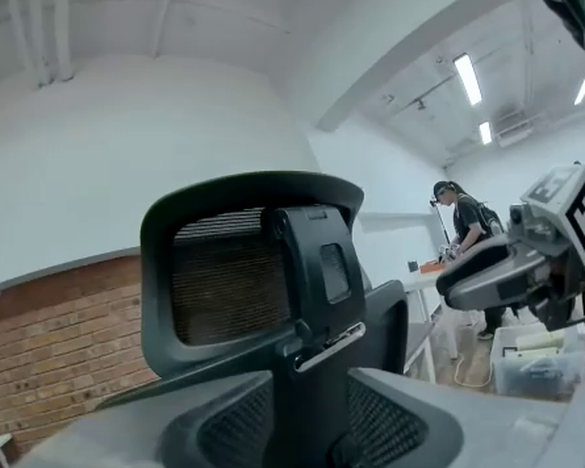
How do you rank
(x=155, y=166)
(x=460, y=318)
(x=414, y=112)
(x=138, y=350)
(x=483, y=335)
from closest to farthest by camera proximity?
(x=138, y=350)
(x=155, y=166)
(x=483, y=335)
(x=460, y=318)
(x=414, y=112)

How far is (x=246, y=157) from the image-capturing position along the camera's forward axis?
1.271m

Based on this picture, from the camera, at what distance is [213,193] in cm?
15.3

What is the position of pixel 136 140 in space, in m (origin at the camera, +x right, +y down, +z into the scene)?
(-0.873, -0.558, 0.943)

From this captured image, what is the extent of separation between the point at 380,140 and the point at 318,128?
61.11 inches

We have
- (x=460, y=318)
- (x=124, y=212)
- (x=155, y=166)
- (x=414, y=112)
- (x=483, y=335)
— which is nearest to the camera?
(x=124, y=212)

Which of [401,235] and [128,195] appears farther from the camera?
[401,235]

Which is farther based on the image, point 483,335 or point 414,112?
point 414,112

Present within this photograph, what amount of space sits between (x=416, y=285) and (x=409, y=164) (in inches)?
90.82

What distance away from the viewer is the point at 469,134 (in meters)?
3.317

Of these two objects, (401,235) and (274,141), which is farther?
(401,235)

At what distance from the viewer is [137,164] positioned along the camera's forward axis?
2.986 ft

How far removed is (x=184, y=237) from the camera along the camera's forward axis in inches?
6.64

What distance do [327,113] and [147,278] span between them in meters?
1.491

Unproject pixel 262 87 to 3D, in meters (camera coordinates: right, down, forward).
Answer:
(-0.281, -1.342, 1.648)

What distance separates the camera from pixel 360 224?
5.480 ft

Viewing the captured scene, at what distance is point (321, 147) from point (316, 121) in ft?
0.724

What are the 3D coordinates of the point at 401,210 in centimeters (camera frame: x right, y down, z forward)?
(124.5, -29.5, 211.8)

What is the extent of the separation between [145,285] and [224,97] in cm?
166.8

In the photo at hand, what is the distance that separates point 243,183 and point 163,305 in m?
0.132

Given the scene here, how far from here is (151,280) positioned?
160 millimetres

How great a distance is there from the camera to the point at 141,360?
665 millimetres

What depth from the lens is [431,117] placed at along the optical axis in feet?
9.123
